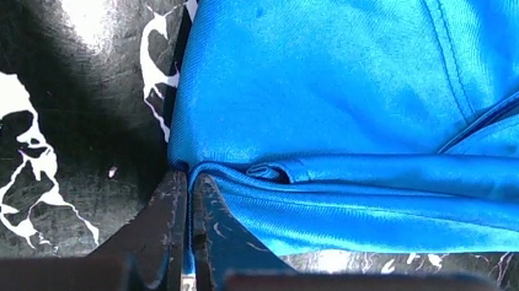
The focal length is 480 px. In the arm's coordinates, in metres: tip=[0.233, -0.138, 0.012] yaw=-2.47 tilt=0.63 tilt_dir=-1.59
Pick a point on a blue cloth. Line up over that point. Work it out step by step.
Blue cloth: pixel (385, 93)
Going straight down, the gripper lands at: (193, 184)
Gap right in the image ≈ 0.075 m
Gap up in the image ≈ 0.020 m
Image right, in the arm's axes = (cos(yaw), sin(yaw)) = (cos(-2.47), sin(-2.47)) = (-0.783, -0.622)
Image up, in the arm's axes = (-sin(yaw), cos(yaw)) = (0.622, -0.783)
Move = gap right * image right + gap up * image up = 0.075 * (-0.783, -0.622) + 0.020 * (0.622, -0.783) = (-0.046, -0.062) m
New position = tip + move = (0.233, -0.138) + (-0.046, -0.062) = (0.187, -0.200) m
Distance to move = sqrt((-0.046)^2 + (-0.062)^2) = 0.077 m
Lined up to begin with (within 0.02 m)? 0.077 >= 0.02, so no
